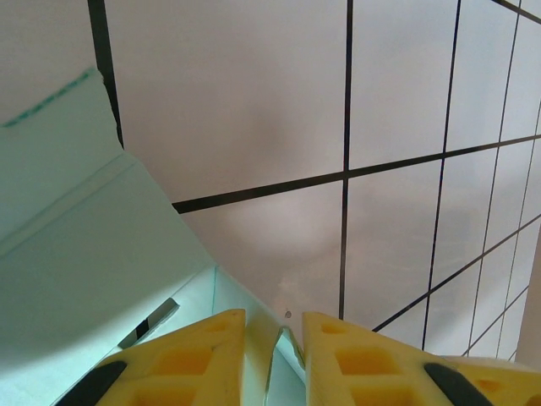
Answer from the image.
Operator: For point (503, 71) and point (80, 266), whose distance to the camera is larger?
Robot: My answer is point (503, 71).
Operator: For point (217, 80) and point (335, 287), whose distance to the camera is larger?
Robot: My answer is point (335, 287).
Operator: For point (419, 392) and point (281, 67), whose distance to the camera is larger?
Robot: My answer is point (281, 67).
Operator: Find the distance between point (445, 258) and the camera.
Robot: It's 251 mm away.
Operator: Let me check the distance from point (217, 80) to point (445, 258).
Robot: Approximately 222 mm.
